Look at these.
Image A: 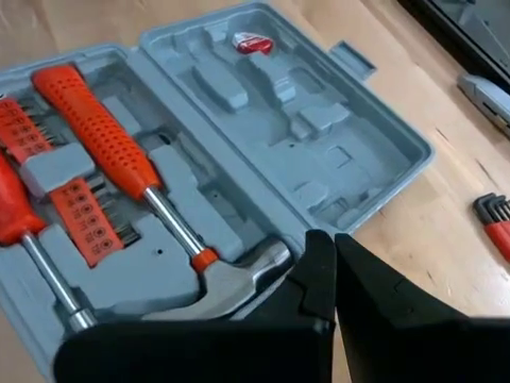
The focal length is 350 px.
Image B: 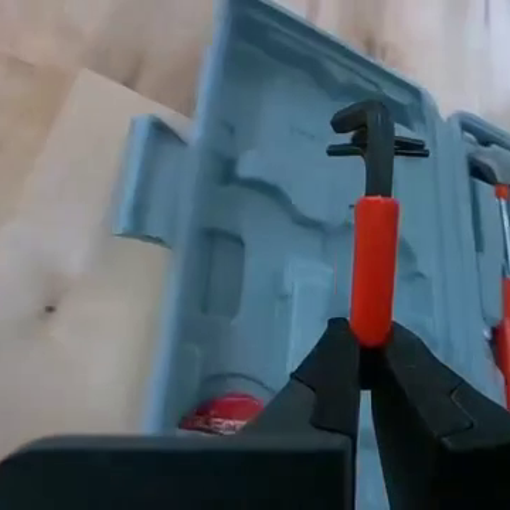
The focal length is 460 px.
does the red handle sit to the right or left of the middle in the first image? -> left
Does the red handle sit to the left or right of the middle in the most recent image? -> right
